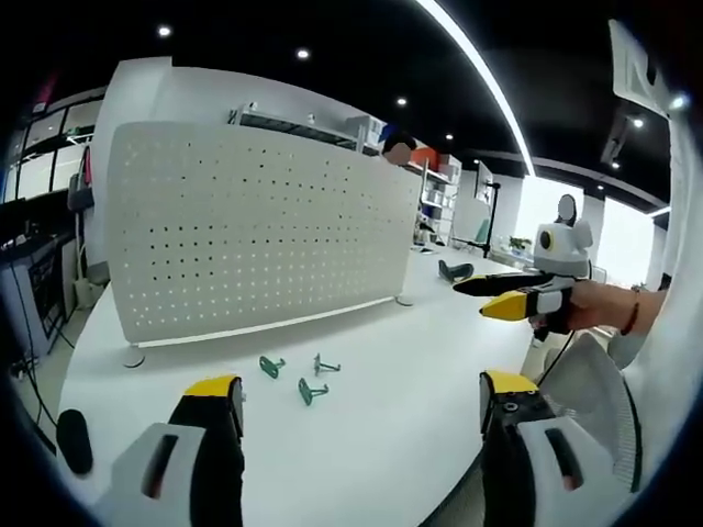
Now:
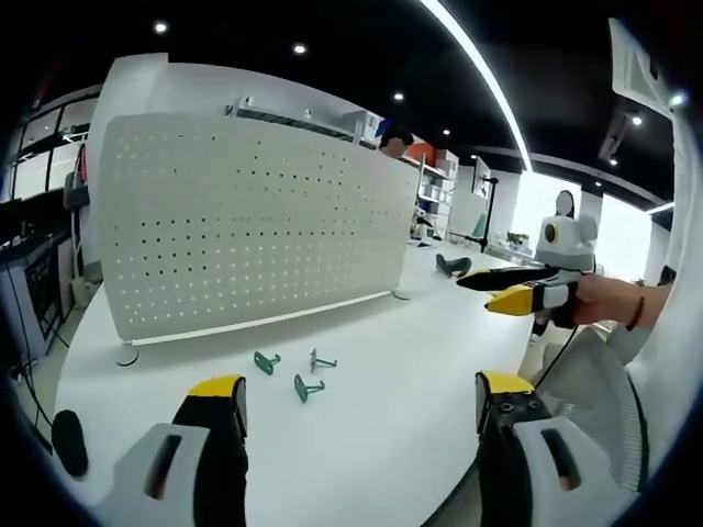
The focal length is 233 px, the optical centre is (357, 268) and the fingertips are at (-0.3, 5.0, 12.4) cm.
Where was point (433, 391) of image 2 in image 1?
[435, 395]
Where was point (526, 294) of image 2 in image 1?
[520, 300]
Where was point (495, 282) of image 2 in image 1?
[491, 288]
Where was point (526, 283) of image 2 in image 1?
[521, 289]
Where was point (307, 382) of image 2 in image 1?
[311, 385]
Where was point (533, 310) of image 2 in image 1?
[527, 315]
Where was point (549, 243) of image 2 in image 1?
[545, 250]
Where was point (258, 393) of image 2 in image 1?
[263, 396]
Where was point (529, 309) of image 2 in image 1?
[523, 314]
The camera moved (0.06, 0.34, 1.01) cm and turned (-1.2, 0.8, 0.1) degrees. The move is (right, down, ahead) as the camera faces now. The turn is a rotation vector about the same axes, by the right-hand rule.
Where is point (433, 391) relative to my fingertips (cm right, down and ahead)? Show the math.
Same point in image 1: (435, 395)
Lens distortion: too large to triangulate
Depth by eye ≈ 31.4 cm
Right of the camera ≈ 11.9 cm
Down from the camera ≈ 19.2 cm
From the fingertips = (right, down, depth) - fingertips = (11.9, 19.2, 31.4) - (-0.3, 5.0, 12.4) = (12.2, 14.2, 19.0) cm
Would the fingertips close on that exact spot? no
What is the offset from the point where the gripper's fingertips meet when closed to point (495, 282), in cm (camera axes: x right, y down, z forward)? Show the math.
Same point in image 1: (491, 288)
Lens distortion: too large to triangulate
Depth by eye ≈ 24.0 cm
Right of the camera ≈ 16.4 cm
Down from the camera ≈ 1.7 cm
From the fingertips = (right, down, depth) - fingertips = (16.4, 1.7, 24.0) - (-0.3, 5.0, 12.4) = (16.7, -3.3, 11.6) cm
Would the fingertips close on that exact spot? no
